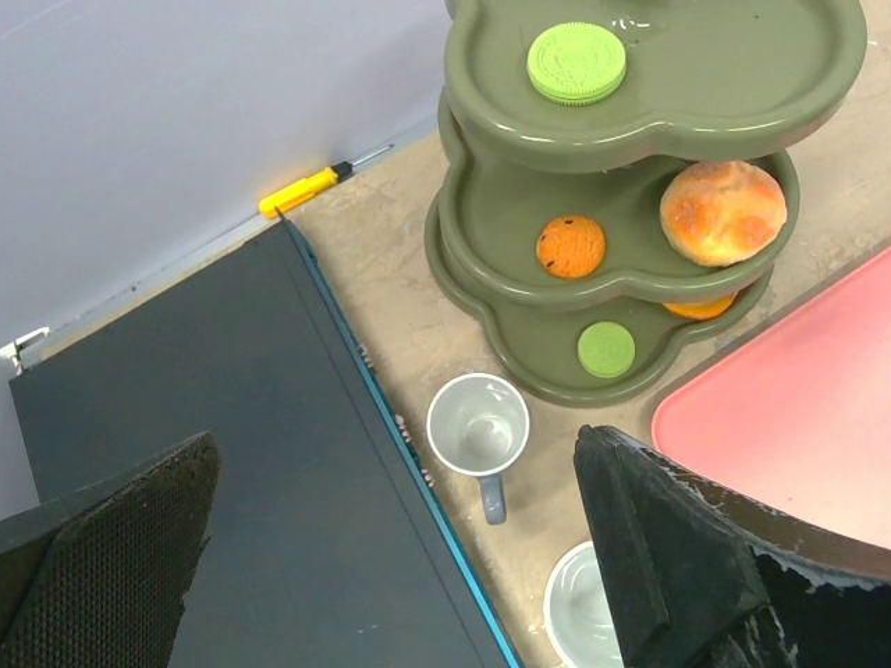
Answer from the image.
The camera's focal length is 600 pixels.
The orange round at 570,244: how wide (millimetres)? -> roughly 41 millimetres
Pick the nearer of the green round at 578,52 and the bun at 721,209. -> the green round
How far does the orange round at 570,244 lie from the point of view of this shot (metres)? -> roughly 0.363 metres
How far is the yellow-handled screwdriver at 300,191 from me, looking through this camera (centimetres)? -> roughly 58.7 centimetres
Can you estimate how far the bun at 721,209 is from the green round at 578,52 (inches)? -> roughly 4.9 inches
